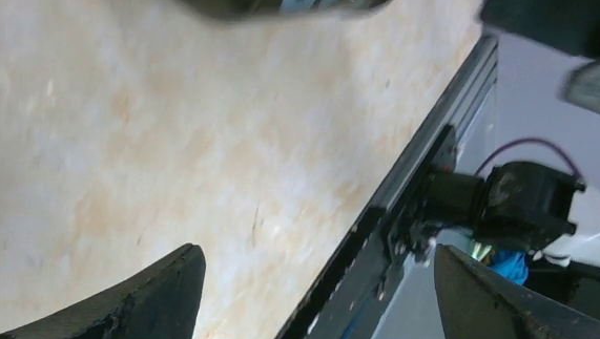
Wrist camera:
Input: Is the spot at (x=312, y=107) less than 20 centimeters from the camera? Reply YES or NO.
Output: NO.
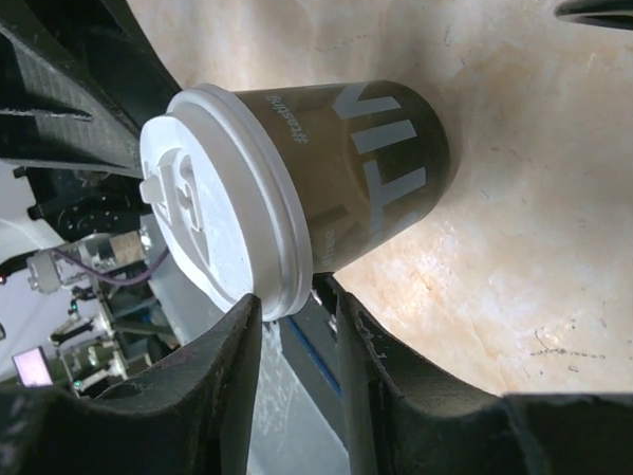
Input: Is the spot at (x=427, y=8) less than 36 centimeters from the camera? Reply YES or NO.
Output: YES.
